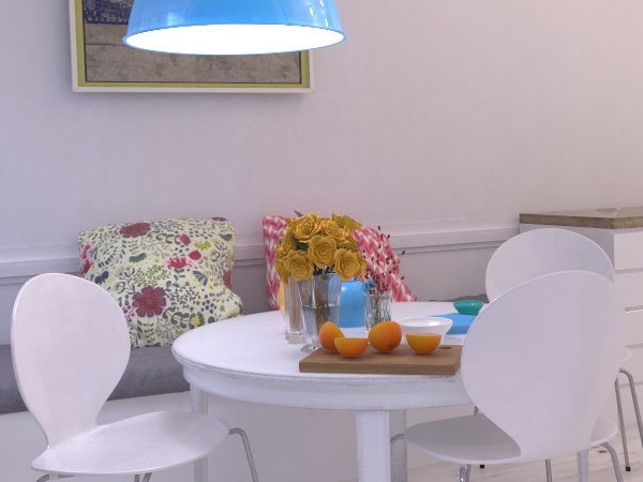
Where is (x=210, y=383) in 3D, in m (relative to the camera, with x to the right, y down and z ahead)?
(-0.26, 0.34, 2.28)

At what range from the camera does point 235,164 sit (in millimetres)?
3878

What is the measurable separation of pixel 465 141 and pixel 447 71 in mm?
332

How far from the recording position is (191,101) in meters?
3.79

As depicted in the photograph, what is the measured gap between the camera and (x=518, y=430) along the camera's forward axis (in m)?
2.03

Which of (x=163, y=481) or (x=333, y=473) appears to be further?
(x=333, y=473)

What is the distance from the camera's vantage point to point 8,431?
2.87 m

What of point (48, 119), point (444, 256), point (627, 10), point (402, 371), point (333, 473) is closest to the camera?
point (402, 371)

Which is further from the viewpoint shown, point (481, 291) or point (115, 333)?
point (481, 291)

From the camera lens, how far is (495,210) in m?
4.38

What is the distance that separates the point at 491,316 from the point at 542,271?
1.41m

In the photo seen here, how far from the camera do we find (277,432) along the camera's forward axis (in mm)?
3209

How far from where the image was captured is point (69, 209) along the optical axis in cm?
363

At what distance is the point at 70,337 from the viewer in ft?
7.92

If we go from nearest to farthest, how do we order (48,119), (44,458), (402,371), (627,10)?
1. (402,371)
2. (44,458)
3. (48,119)
4. (627,10)

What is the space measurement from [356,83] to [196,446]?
2.19 metres

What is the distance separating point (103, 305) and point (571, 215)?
2275mm

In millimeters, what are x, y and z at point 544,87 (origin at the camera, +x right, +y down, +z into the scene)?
(1062, -731, 4454)

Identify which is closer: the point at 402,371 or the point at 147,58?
the point at 402,371

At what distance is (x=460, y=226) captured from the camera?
170 inches

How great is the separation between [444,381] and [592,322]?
1.13 ft

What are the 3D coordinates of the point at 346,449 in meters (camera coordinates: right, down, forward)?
(0.09, 0.72, 3.31)

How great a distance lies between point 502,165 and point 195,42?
2.11 metres
